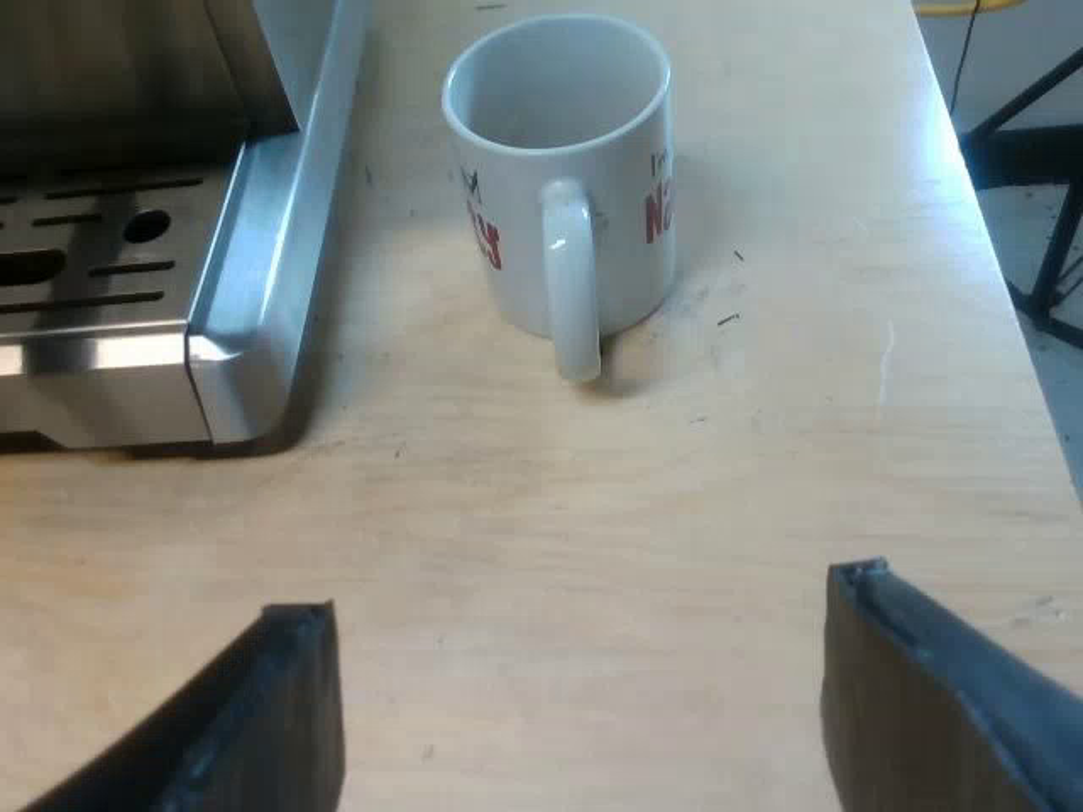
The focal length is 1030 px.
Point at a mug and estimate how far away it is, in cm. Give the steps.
Pixel: (626, 254)
Endpoints: (465, 202), (672, 195)
Apparent size = √((672 − 465)² + (202 − 195)²) = 207 px
Actual size ≈ 7.7 cm
Depth = focal length × actual size / apparent size = 1030 × 7.7 / 207 = 38.3 cm
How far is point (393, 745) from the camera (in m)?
0.323
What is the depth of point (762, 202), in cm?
45.7
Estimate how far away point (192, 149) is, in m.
0.430
